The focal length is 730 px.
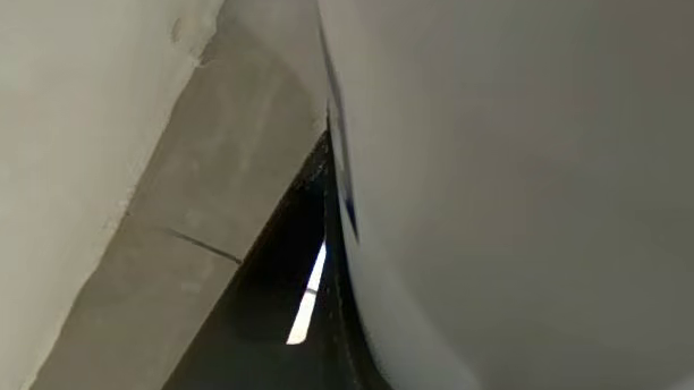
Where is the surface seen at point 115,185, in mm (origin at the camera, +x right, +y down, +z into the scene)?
(-113, -5, 383)

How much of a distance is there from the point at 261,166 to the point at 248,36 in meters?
0.073

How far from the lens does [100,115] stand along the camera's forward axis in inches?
14.00

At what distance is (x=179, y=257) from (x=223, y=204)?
0.116ft

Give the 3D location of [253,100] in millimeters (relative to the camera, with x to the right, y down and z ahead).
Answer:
(-50, -53, 412)

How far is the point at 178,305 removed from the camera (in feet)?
1.302

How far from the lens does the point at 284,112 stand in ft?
1.351

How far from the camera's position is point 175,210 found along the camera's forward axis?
40.2 centimetres

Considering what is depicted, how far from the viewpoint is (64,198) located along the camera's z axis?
355 millimetres

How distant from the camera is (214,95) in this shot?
16.19 inches

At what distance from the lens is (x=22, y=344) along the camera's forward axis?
0.371 metres

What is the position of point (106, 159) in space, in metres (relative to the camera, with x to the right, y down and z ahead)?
(-0.114, -0.018, 0.370)

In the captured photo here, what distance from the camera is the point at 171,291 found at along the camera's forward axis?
1.304 feet

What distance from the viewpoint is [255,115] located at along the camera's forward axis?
41.1cm
